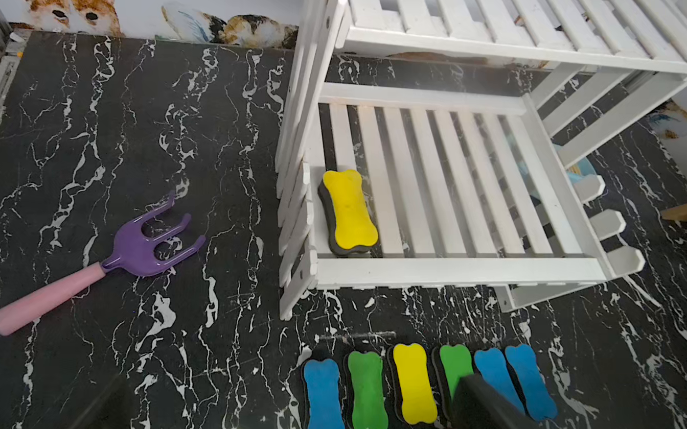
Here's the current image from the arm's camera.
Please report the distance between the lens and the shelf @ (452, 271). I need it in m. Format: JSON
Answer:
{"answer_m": 0.306}
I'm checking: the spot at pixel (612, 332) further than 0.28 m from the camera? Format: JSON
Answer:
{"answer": true}
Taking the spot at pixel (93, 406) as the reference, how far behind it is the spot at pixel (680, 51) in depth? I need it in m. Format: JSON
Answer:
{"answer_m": 0.212}
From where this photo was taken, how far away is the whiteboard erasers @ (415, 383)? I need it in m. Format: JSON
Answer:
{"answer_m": 0.384}
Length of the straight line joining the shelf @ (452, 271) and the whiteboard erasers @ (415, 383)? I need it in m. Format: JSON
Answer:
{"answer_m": 0.146}
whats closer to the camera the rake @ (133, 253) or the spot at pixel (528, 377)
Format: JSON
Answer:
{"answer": "rake @ (133, 253)"}
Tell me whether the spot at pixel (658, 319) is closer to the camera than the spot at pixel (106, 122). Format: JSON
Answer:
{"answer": false}
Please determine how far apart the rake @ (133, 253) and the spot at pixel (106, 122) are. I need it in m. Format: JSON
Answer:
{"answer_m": 0.195}
